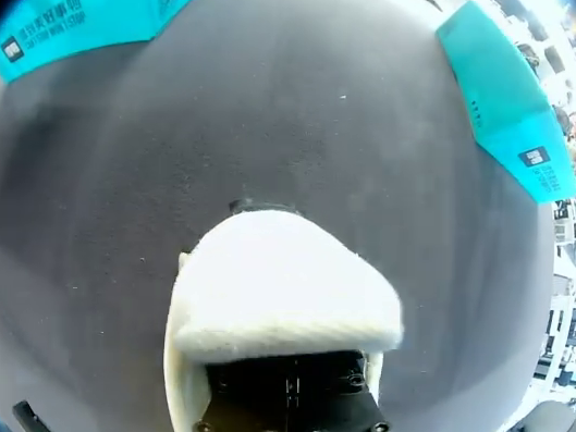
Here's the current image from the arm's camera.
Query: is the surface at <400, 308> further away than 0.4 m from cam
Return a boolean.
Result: false
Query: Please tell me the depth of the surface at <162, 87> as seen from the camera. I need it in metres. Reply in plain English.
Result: In this image, the depth of the surface at <162, 87> is roughly 0.146 m.
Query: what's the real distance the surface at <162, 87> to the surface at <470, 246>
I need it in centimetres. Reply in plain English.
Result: The straight-line distance between the surface at <162, 87> and the surface at <470, 246> is 33.9 cm.
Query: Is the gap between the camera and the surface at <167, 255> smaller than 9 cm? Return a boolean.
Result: false
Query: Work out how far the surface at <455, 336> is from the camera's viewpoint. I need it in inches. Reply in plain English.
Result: The surface at <455, 336> is at a depth of 6.8 in.
